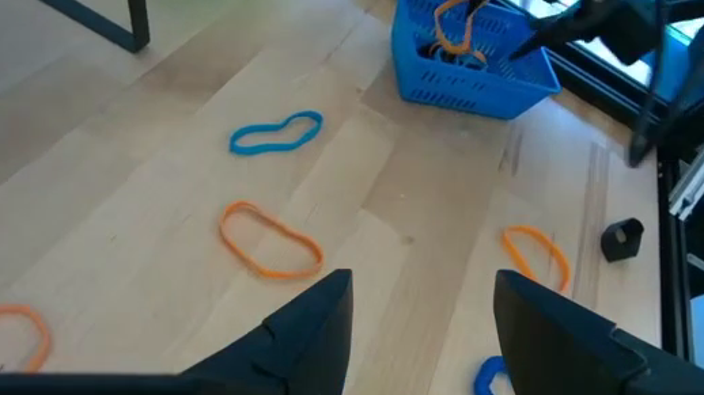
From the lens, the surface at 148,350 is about 24.0 cm away.
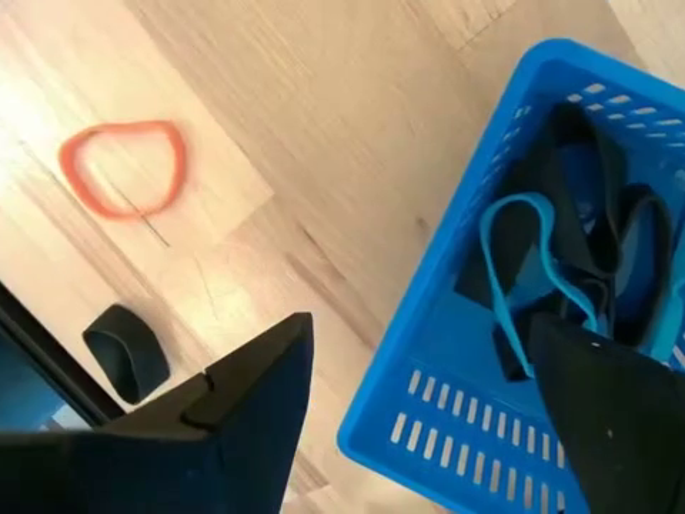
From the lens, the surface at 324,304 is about 22.2 cm away.
